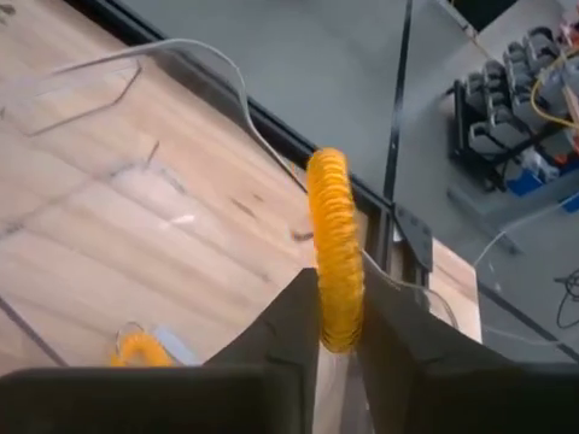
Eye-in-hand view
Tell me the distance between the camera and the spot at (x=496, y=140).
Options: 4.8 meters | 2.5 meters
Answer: 2.5 meters
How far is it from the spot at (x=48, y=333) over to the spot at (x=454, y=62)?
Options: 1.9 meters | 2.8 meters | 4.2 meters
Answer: 4.2 meters
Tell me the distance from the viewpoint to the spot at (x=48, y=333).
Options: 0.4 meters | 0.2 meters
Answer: 0.2 meters
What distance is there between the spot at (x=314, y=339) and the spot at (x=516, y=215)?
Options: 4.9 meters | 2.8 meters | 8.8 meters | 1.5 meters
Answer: 2.8 meters
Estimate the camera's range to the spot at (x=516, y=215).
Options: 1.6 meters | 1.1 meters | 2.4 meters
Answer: 2.4 meters
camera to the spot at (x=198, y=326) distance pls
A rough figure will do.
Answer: 0.3 meters.
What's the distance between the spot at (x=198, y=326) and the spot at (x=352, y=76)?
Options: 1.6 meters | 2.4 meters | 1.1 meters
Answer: 2.4 meters
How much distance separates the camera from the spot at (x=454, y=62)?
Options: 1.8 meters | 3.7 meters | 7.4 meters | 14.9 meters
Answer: 3.7 meters
